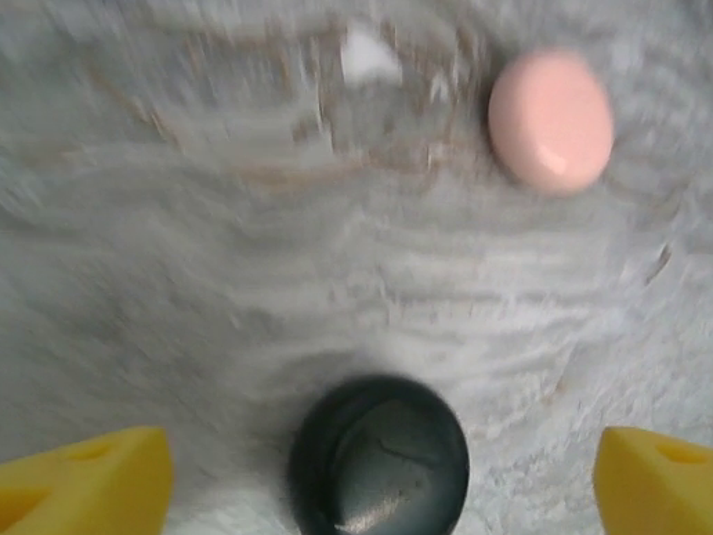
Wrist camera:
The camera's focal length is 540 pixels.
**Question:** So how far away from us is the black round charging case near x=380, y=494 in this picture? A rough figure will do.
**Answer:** 13 cm

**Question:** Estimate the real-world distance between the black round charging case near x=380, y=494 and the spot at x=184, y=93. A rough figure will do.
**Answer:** 11 cm

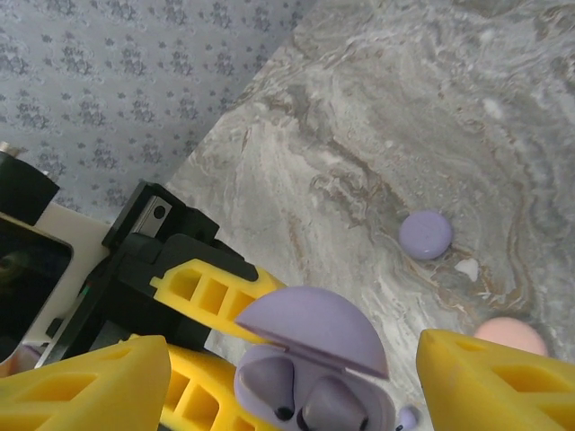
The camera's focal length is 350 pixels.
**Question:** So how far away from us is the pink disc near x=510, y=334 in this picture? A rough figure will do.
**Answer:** 26 cm

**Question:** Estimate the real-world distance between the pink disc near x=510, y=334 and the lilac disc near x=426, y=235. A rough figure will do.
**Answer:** 11 cm

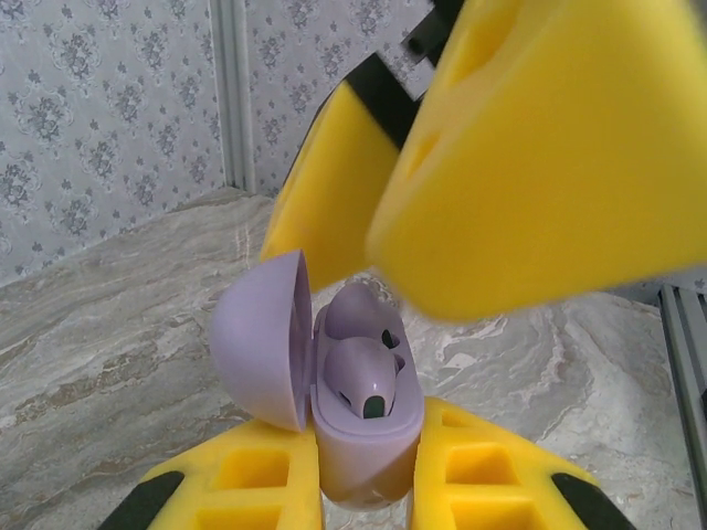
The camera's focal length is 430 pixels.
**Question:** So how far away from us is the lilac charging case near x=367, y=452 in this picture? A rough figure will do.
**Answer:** 7 cm

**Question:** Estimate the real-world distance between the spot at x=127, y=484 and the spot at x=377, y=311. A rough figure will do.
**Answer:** 32 cm

